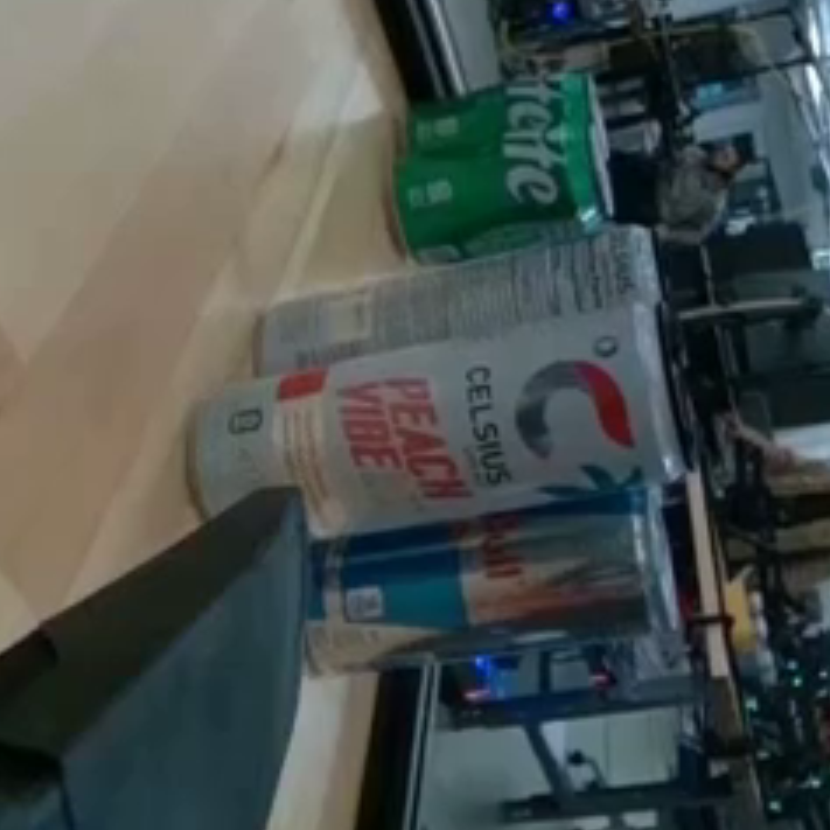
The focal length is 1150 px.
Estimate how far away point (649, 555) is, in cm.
39.6
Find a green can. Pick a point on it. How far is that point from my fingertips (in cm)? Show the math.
Where the fingertips would meet: pixel (567, 550), depth ~ 10.9 cm
Green can: pixel (495, 183), depth ~ 64.2 cm
Ahead = object depth - fingertip depth = 64.2 - 10.9 = 53.3 cm
Right of the fingertips ~ 1.1 cm
Down from the fingertips ~ -11.4 cm
Straight-line distance = sqrt(ahead**2 + right**2 + down**2) = sqrt(53.3**2 + 1.1**2 + (-11.4)**2) = 54.5 cm
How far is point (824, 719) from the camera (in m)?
3.474
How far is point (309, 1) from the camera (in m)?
0.596
